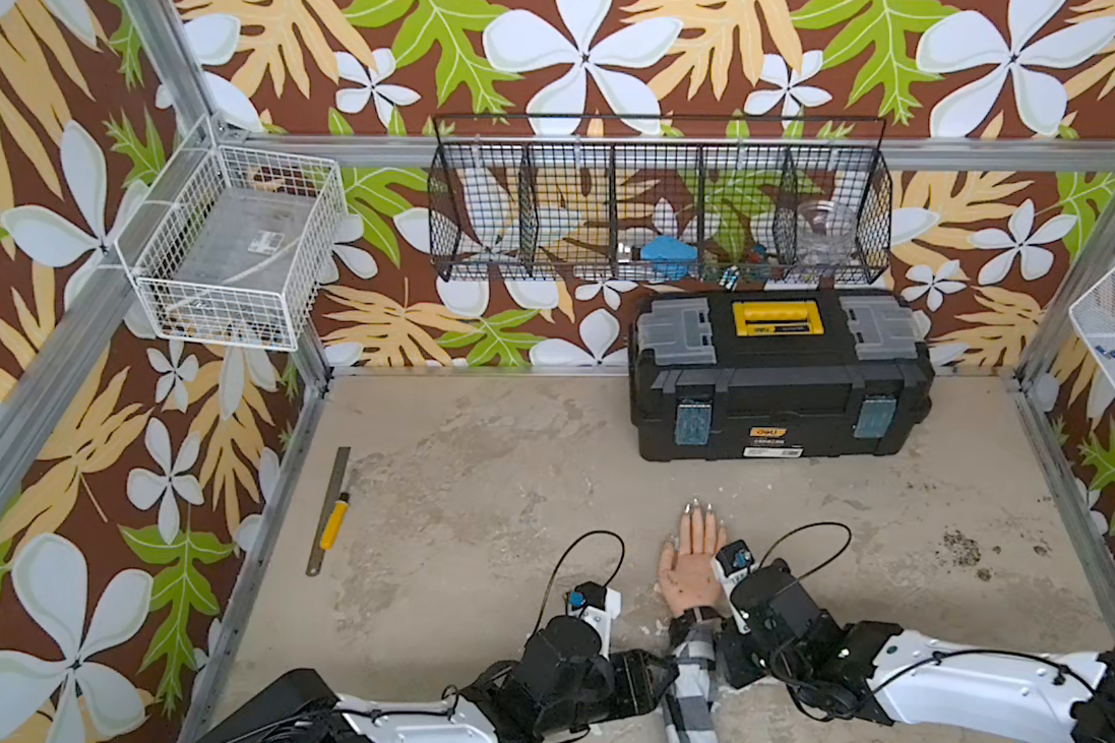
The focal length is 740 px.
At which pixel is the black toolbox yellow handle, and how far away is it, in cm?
(714, 373), 98.5 cm
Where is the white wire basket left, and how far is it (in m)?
(221, 245), 0.869 m
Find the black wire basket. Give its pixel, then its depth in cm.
(616, 198), 99.3 cm
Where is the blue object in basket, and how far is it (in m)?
(663, 252), 0.961 m
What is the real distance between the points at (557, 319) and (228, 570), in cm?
60.1
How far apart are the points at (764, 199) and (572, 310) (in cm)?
35.3
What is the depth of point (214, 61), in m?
0.878
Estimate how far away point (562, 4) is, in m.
0.825
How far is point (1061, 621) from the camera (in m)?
0.959
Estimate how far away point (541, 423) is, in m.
1.177
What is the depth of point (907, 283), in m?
1.137
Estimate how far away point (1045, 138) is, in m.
0.960
